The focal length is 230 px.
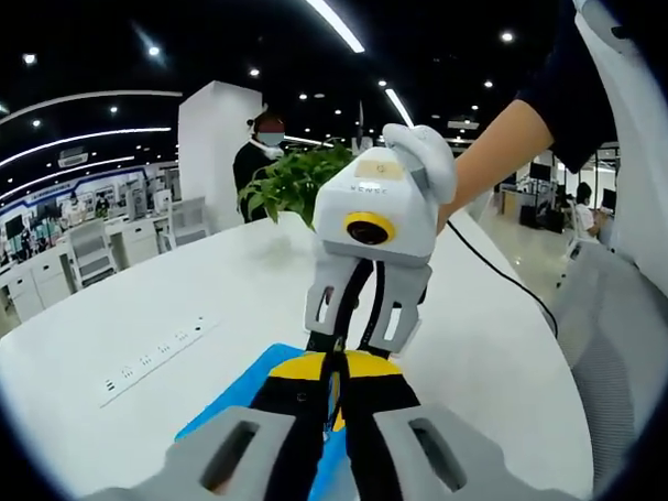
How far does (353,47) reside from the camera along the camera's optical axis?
189.3 cm

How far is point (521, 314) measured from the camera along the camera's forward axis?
0.306m

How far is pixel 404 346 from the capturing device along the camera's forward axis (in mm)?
136

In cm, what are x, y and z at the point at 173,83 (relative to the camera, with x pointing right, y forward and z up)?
(-244.3, 217.8, 253.1)

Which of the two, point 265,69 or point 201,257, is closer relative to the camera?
point 201,257

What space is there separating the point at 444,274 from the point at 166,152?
6.217 metres

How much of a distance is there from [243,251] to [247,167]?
2.658ft

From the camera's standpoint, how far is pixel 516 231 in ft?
12.065

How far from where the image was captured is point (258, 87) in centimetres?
297.7

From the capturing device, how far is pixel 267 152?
1322 millimetres

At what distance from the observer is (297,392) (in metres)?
0.070

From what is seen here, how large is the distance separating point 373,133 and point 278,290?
17.107ft

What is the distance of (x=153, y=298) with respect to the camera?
0.421m

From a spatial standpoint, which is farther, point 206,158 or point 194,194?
point 194,194

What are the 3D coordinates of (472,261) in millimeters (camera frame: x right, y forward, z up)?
(381, 558, -31)

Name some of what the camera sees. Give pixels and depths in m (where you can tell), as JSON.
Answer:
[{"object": "potted plant", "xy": [288, 185], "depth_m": 0.615}, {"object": "container", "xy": [237, 399], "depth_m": 0.176}, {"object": "tweezers", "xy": [334, 392]}]

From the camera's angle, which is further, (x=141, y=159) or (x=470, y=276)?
(x=141, y=159)

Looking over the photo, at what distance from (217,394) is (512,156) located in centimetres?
42.2
